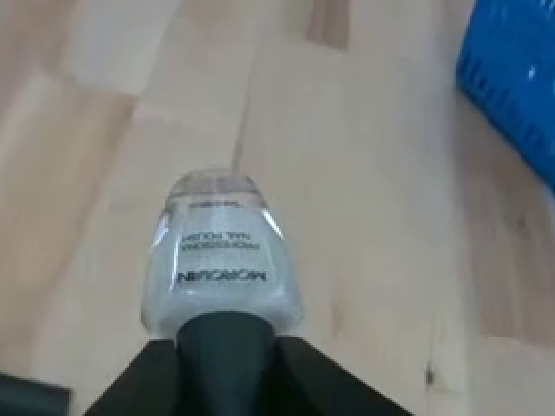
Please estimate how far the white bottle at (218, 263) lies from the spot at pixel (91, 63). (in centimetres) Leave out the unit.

19.8

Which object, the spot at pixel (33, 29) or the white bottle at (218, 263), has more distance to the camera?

spot at pixel (33, 29)

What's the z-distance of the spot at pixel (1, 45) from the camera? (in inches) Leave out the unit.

10.8

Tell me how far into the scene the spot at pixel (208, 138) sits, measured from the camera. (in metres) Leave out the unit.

0.271

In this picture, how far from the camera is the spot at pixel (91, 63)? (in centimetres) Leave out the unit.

28.3

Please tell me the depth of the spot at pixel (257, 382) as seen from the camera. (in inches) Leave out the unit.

3.8

